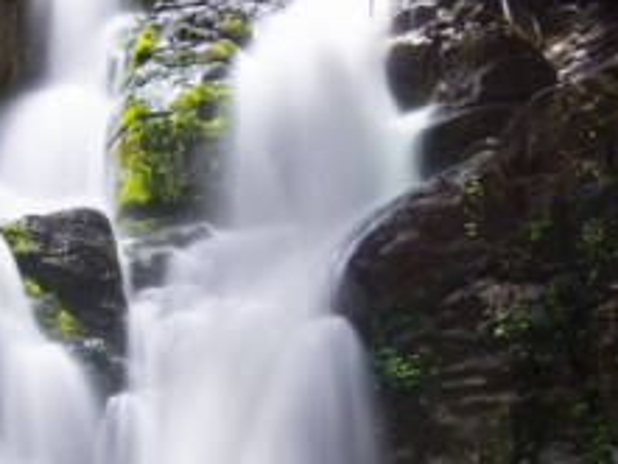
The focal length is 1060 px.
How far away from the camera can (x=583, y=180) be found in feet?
29.7

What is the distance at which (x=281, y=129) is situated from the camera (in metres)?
11.2

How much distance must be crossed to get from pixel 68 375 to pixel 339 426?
83.1 inches

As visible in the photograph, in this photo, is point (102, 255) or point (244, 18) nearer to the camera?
point (102, 255)

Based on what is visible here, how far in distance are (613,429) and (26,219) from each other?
190 inches

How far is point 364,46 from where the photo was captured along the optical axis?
39.7 feet

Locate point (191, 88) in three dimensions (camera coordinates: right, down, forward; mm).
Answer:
(-1270, -1560, 11466)

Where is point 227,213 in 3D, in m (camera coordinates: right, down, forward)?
(-0.82, -0.18, 10.70)

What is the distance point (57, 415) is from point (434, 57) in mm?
5770

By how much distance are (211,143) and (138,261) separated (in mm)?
1756

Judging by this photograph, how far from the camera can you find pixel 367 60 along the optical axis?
1195cm

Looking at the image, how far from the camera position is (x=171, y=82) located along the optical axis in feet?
38.2

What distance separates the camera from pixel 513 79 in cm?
1084

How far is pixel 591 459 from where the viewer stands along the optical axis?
26.4 ft

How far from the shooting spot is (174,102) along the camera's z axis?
11.3 metres

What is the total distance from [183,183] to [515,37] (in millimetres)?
3508

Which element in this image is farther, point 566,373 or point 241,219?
point 241,219

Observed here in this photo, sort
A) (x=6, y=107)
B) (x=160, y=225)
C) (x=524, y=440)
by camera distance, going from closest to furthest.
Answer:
1. (x=524, y=440)
2. (x=160, y=225)
3. (x=6, y=107)

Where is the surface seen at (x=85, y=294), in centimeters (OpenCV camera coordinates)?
(-187, 54, 878)

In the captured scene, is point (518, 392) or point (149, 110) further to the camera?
point (149, 110)

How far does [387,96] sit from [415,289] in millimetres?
3395

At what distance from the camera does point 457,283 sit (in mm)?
8806

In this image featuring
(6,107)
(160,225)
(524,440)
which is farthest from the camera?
(6,107)
